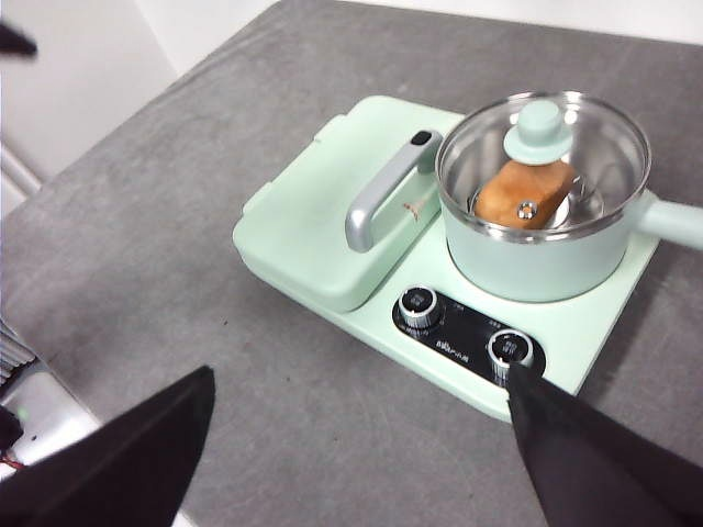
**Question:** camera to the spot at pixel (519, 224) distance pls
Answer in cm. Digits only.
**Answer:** 37

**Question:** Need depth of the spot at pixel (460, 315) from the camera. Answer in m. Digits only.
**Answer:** 0.42

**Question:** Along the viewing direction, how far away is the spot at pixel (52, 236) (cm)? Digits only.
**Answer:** 72

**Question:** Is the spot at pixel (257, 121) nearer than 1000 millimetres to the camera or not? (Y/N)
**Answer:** Y

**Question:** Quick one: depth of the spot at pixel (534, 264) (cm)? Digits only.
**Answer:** 37

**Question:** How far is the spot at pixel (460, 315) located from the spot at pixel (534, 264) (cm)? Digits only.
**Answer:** 8

